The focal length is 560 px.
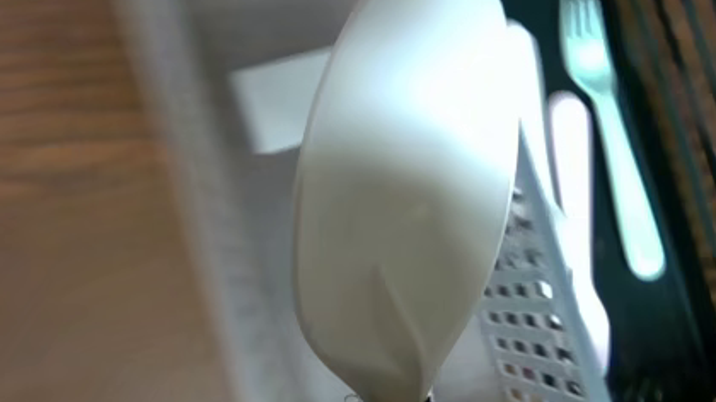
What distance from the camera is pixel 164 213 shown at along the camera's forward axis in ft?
0.921

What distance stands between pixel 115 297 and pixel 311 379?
103 mm

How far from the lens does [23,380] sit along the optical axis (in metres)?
0.261

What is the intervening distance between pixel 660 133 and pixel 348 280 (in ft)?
0.870

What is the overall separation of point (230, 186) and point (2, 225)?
107mm

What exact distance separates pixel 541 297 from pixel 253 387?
5.81 inches

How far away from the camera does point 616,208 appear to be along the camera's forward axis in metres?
0.292

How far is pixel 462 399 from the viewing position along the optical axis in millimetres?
283

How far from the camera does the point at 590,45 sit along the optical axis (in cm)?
30.3

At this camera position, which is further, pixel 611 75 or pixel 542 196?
pixel 611 75

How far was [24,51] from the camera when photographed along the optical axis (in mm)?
285

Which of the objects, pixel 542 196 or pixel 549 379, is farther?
pixel 549 379

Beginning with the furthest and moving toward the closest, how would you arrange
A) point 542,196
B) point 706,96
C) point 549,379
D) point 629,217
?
point 629,217
point 706,96
point 549,379
point 542,196

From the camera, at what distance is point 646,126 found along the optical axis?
29.5 centimetres

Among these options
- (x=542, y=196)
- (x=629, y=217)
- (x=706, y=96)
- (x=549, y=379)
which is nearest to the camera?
(x=542, y=196)

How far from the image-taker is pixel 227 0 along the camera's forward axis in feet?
0.991

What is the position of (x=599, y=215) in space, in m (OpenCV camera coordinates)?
(0.130, 0.008, 0.291)

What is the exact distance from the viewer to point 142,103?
28.8cm

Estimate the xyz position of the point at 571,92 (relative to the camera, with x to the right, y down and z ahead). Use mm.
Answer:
(117, -59, 299)

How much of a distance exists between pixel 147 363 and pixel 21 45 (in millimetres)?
169

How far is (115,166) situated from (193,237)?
0.052 metres

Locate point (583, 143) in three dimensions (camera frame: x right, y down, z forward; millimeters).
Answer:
(122, -31, 295)

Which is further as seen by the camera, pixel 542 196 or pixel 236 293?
pixel 236 293
